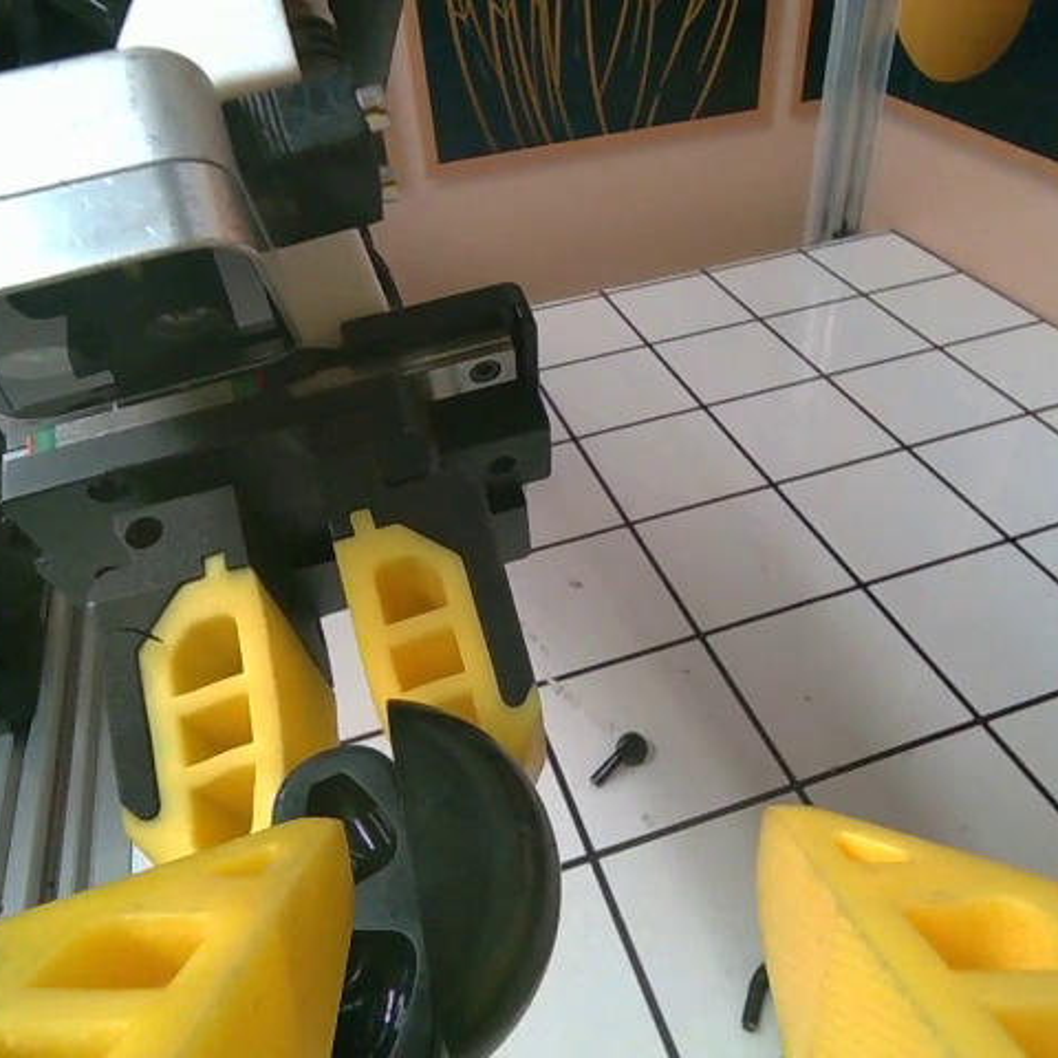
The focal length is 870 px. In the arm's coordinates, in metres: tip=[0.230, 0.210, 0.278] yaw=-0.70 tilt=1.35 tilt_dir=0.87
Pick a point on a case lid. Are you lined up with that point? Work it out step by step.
Case lid: at (466, 882)
Going straight down, the gripper lands at: (552, 913)
Gap right in the image ≈ -0.010 m
Gap up in the image ≈ 0.004 m
Image right, in the arm's axes = (cos(yaw), sin(yaw)) = (cos(-0.70), sin(-0.70)) = (0.765, -0.644)
Image up, in the arm's axes = (-sin(yaw), cos(yaw)) = (0.644, 0.765)
Move = gap right × image right + gap up × image up = -0.010 × (0.765, -0.644) + 0.004 × (0.644, 0.765) = (-0.005, 0.010) m
Target = tip + move = (0.230, 0.210) + (-0.005, 0.010) = (0.225, 0.220) m
Length of the move = √((-0.005)² + 0.010²) = 0.011 m
Lined up (within 0.02 m)? 0.011 < 0.02, so yes
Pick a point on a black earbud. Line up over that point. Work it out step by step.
Black earbud: at (620, 757)
Going straight down, the gripper lands at: (552, 913)
Gap right in the image ≈ 0.030 m
Gap up in the image ≈ 0.202 m
Image right, in the arm's axes = (cos(yaw), sin(yaw)) = (cos(-0.70), sin(-0.70)) = (0.765, -0.644)
Image up, in the arm's axes = (-sin(yaw), cos(yaw)) = (0.644, 0.765)
Move = gap right × image right + gap up × image up = 0.030 × (0.765, -0.644) + 0.202 × (0.644, 0.765) = (0.153, 0.135) m
Target = tip + move = (0.230, 0.210) + (0.153, 0.135) = (0.383, 0.345) m
Length of the move = √(0.153² + 0.135²) = 0.204 m
Lined up before the move (within 0.02 m)? 0.204 ≥ 0.02, so no
